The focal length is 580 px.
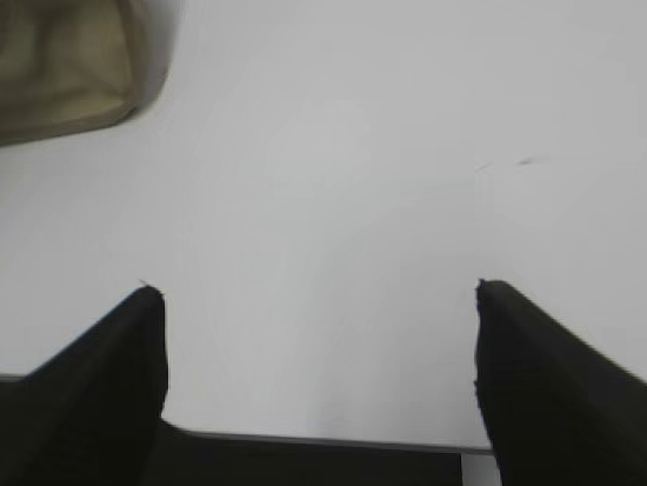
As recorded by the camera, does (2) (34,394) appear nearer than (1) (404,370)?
Yes

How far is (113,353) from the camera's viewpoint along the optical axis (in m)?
0.09

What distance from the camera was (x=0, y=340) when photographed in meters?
0.38

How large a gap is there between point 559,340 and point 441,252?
0.970 ft

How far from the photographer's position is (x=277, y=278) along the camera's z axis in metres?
0.39

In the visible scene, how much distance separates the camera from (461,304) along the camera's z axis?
369 millimetres

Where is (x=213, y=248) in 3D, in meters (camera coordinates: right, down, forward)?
(-0.076, 0.004, 0.403)

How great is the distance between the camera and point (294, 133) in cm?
44.5

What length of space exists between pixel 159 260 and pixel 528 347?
341 mm

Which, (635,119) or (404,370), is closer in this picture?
(404,370)

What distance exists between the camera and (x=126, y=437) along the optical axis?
101 millimetres

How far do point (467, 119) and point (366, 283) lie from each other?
0.514 feet

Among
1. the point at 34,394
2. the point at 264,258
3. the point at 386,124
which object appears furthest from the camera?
the point at 386,124

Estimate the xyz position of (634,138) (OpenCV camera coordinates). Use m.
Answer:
(0.226, -0.076, 0.418)

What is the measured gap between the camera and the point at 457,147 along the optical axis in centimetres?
42.6

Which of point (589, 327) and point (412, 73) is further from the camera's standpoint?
point (412, 73)

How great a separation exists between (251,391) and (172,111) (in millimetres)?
238

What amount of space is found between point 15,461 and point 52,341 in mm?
344

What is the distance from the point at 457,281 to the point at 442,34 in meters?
0.23

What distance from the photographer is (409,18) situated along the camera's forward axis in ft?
1.62

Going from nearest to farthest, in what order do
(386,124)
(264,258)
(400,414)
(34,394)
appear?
(34,394)
(400,414)
(264,258)
(386,124)

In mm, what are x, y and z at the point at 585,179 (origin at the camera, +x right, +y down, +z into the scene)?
(184, -45, 405)

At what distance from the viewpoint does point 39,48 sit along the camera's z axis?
1.396 feet
